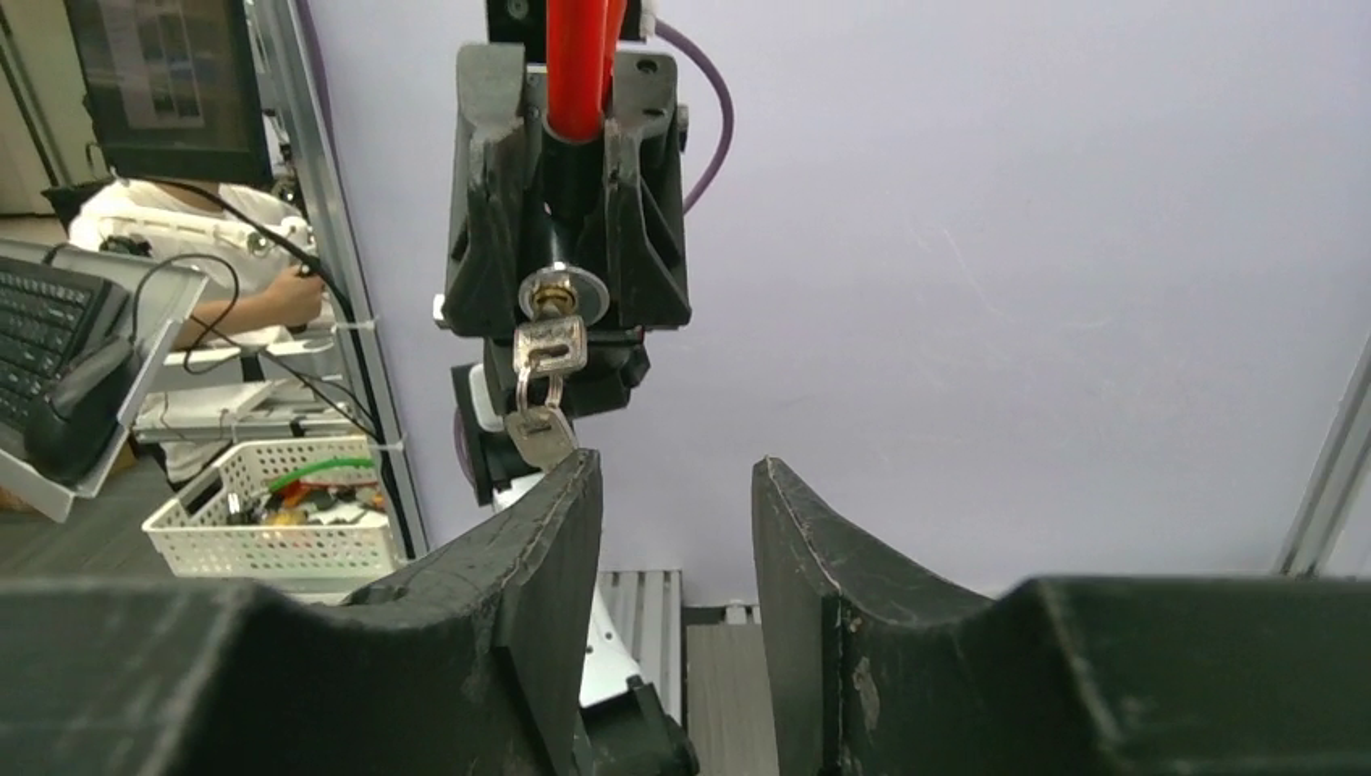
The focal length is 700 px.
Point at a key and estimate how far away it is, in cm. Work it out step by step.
Location: (550, 340)
Edge pixels: (515, 349), (588, 344)
Span in pixels = √((588 - 515)² + (349 - 344)²) = 73 px
Actual span ≈ 1.9 cm
Distance = focal length × actual span / span in pixels = 700 × 1.9 / 73 = 18.2 cm
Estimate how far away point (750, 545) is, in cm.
80.8
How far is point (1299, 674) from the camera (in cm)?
3.2
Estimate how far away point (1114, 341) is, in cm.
70.2
